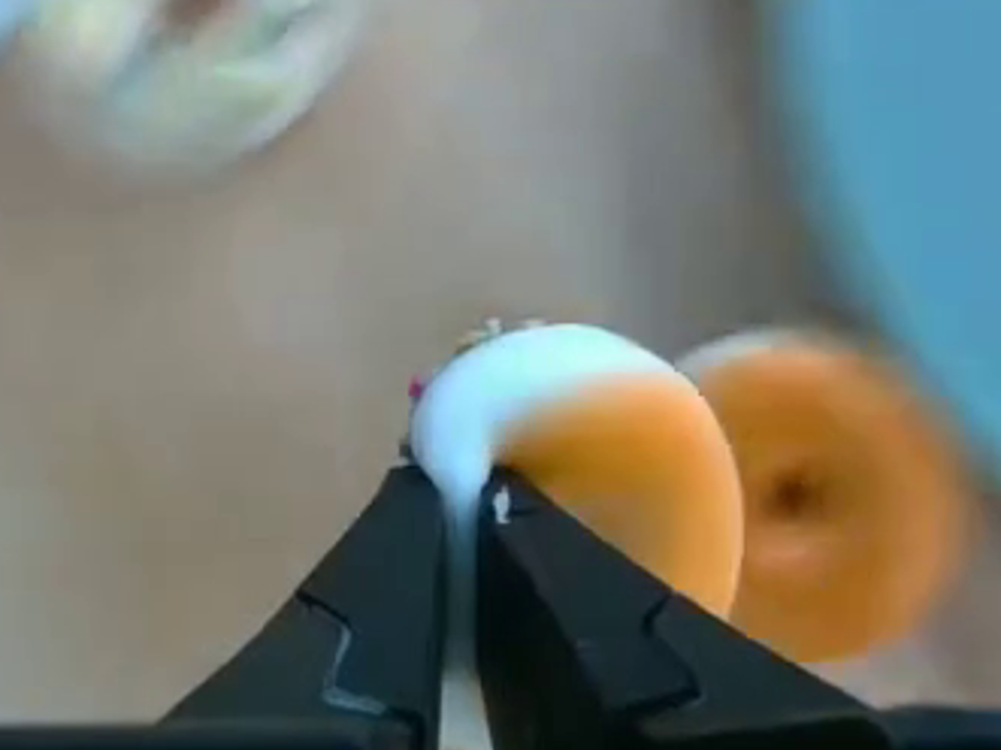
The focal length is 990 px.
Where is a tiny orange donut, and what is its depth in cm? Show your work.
Position in the image: (845, 452)
Edge pixels: (806, 338), (869, 649)
Apparent size = √((869 - 806)² + (649 - 338)²) = 317 px
Real size ≈ 4.7 cm
Distance from the camera = focal length × real size / apparent size = 990 × 4.7 / 317 = 14.7 cm
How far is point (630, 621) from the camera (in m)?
0.070
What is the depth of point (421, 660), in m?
0.065
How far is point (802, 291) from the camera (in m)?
0.160
